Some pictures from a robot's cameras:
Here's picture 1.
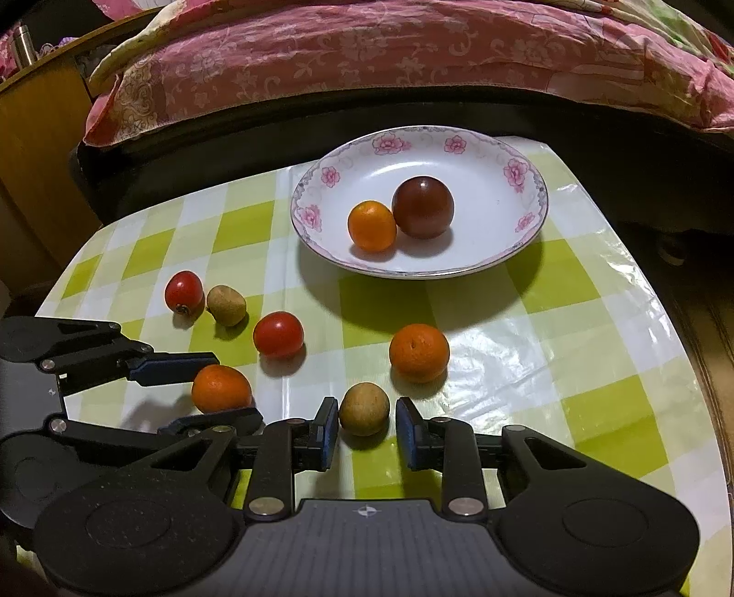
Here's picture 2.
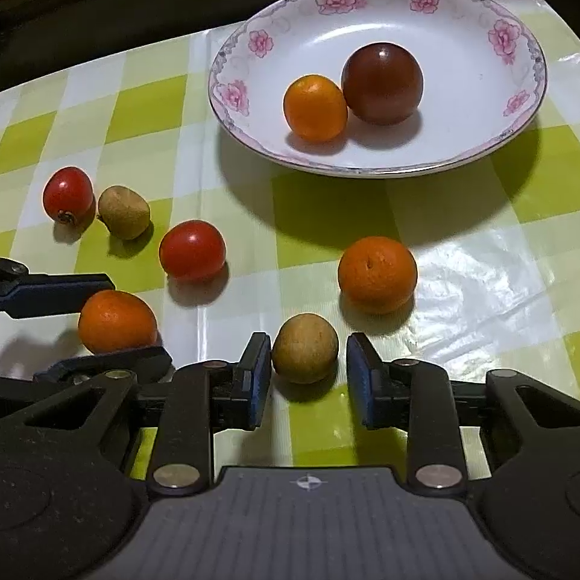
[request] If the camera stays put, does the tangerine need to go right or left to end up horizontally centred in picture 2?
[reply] right
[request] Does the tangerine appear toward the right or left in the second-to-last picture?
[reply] left
